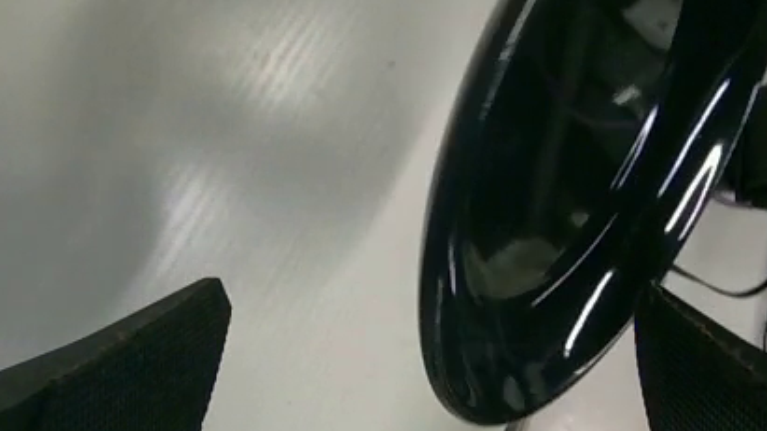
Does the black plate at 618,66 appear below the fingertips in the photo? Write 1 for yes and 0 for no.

0

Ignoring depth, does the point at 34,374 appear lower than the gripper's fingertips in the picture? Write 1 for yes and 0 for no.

1

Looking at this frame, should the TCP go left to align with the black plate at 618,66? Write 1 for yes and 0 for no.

0

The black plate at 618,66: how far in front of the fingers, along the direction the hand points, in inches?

2.3 inches

